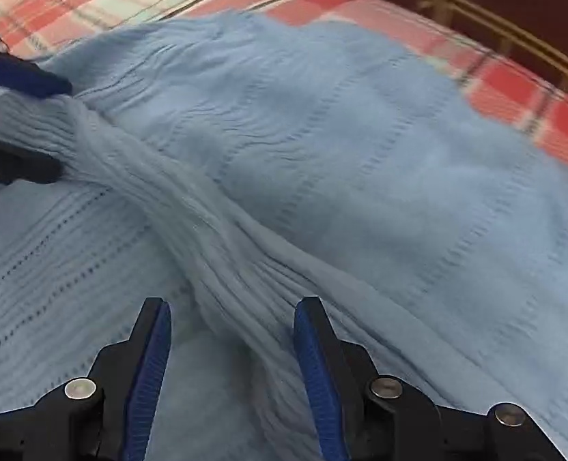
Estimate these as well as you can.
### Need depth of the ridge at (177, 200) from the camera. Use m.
0.166

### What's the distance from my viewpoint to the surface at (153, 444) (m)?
0.127

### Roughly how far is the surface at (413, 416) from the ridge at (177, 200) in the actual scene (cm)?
12.4

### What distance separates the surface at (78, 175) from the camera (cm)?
18.7

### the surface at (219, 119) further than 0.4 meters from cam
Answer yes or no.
No

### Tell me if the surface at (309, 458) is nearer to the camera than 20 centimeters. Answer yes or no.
Yes

